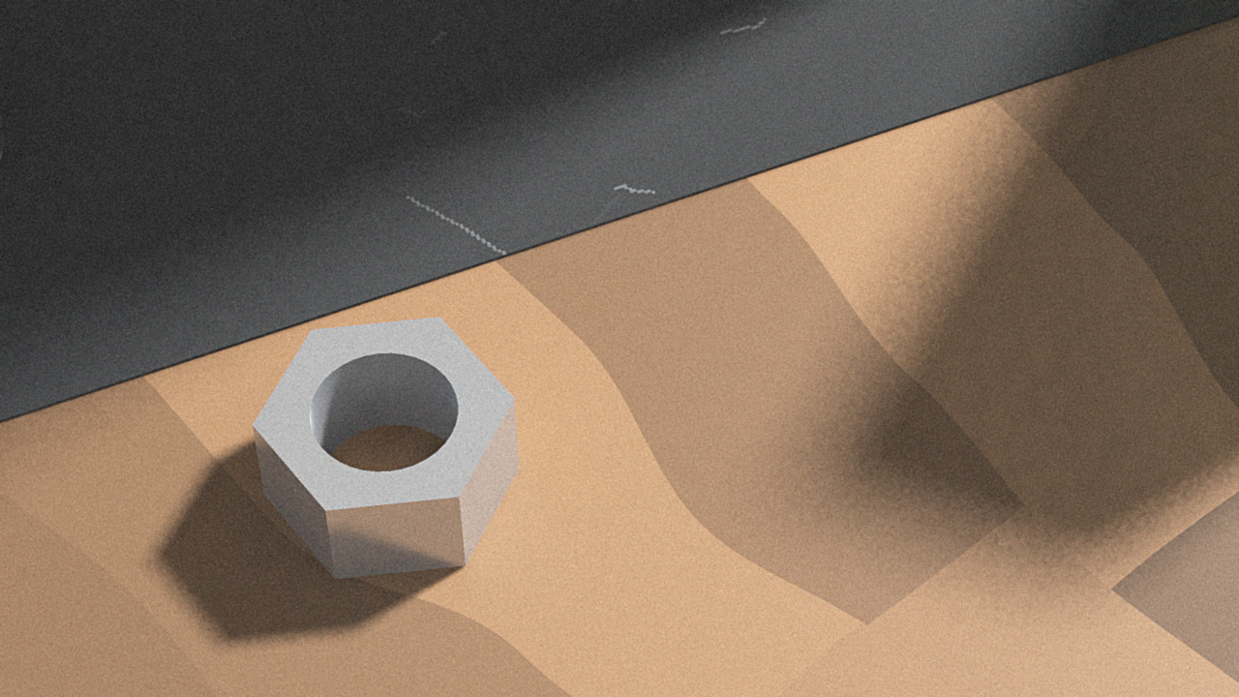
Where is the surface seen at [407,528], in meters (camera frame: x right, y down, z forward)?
(-0.029, 0.025, 0.486)

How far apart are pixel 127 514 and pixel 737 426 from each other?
89mm

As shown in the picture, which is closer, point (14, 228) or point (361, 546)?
point (361, 546)

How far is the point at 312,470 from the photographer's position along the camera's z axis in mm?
485

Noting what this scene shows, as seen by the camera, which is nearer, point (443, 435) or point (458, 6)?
point (443, 435)

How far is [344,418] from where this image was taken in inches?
19.88

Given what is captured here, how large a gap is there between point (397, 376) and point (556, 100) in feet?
0.222

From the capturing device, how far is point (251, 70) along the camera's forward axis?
554 mm

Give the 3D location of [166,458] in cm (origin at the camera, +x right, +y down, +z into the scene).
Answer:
(-6.6, 1.6, 50.8)

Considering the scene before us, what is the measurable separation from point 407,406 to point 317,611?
1.37 inches

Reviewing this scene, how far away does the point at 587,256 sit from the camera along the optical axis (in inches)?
20.86

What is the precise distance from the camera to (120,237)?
533 mm

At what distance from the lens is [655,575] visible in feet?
1.619

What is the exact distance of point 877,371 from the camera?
1.690 feet

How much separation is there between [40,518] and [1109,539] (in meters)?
0.153

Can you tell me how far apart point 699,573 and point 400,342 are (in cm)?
5.4

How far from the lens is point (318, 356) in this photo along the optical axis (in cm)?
49.7

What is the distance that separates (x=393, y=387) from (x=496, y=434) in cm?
2.2

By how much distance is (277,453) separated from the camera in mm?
487

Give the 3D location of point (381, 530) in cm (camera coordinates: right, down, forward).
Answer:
(-3.3, 2.5, 48.5)
